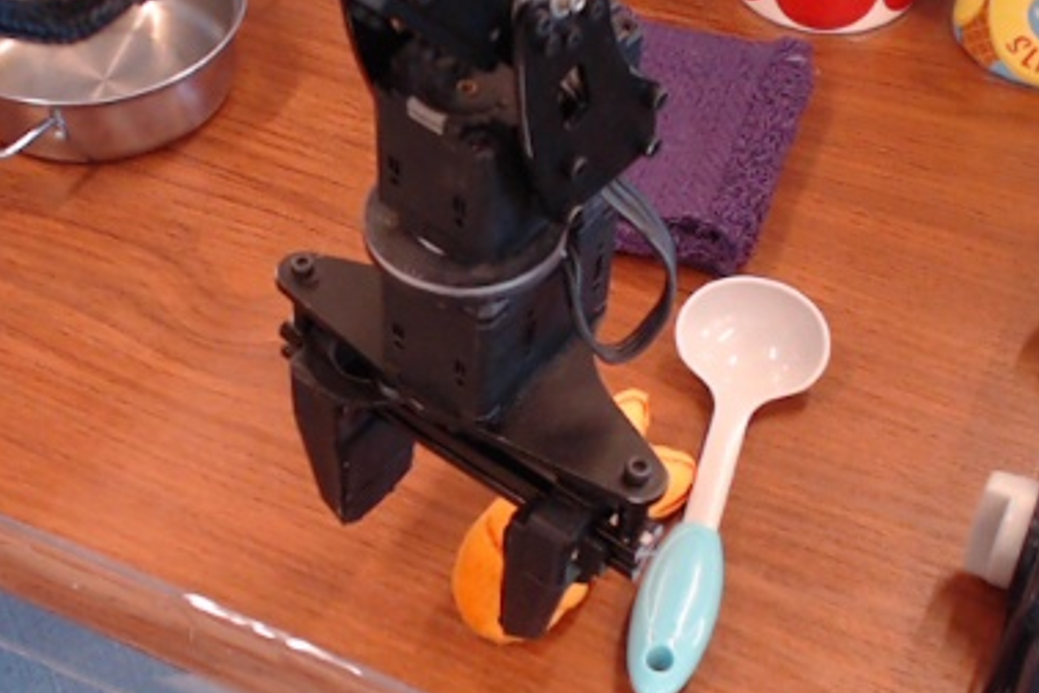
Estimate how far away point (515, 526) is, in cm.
35.3
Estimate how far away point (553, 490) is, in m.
0.358
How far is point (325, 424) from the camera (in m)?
0.382
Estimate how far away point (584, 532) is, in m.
0.349
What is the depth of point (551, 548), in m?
0.349
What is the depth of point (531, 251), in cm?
31.8
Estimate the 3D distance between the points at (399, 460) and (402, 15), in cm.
19.6
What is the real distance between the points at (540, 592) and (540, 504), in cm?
2.1
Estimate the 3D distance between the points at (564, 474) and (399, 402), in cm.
5.0
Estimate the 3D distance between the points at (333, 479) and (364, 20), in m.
0.137
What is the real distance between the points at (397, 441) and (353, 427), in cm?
2.5
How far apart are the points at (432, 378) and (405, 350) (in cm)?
0.8
